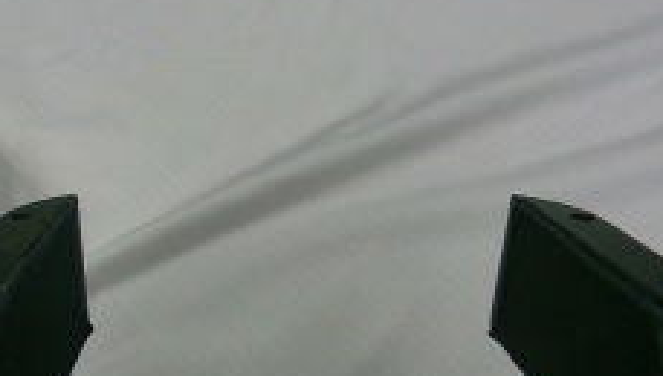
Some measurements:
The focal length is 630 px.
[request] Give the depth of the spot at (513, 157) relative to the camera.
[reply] 19.7 centimeters
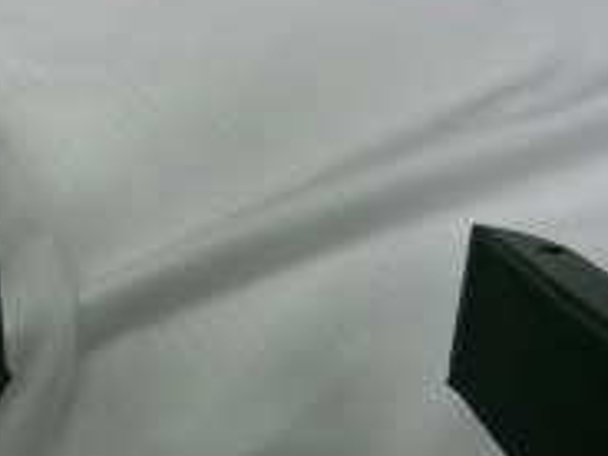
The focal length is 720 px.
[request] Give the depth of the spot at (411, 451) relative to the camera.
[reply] 12.5 centimeters
